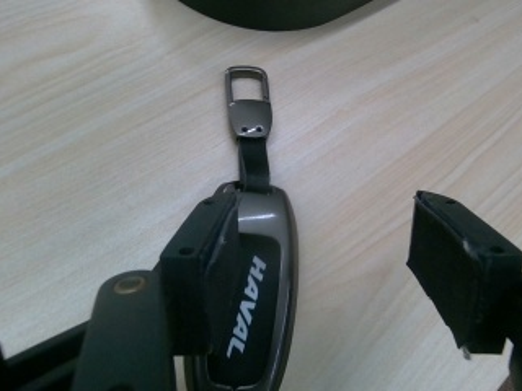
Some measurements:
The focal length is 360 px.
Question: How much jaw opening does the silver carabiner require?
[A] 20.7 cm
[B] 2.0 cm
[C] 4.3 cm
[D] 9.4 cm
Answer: [B] 2.0 cm

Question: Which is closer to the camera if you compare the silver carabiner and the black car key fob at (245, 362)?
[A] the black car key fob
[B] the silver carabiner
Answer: [A] the black car key fob

